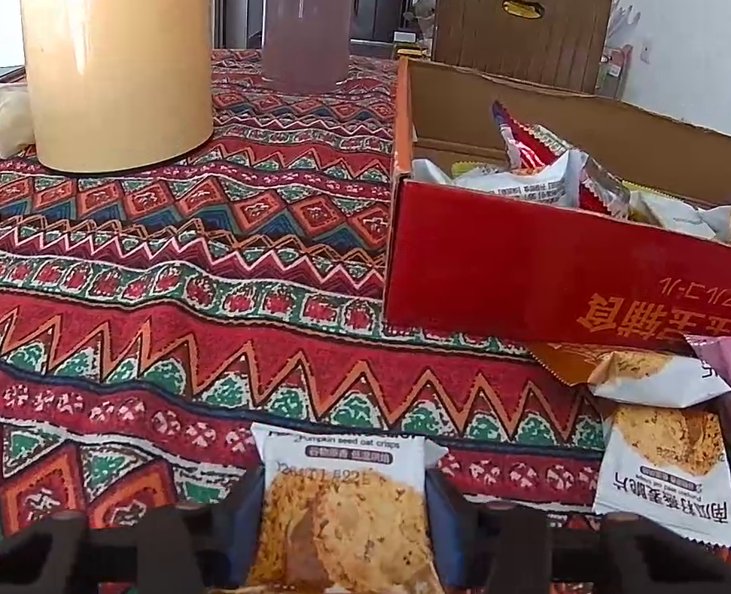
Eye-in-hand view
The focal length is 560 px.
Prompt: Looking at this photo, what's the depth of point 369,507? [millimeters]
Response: The distance from the camera to point 369,507 is 126 millimeters.

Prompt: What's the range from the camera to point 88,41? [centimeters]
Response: The distance from the camera to point 88,41 is 29.9 centimeters.

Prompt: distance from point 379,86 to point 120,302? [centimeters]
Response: A straight line from point 379,86 to point 120,302 would be 39.7 centimeters long.

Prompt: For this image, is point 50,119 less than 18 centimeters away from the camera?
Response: Nope

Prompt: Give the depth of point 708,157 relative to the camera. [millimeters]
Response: The z-distance from the camera to point 708,157 is 399 millimeters.

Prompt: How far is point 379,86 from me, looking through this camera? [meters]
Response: The camera sees point 379,86 at a depth of 0.549 meters.

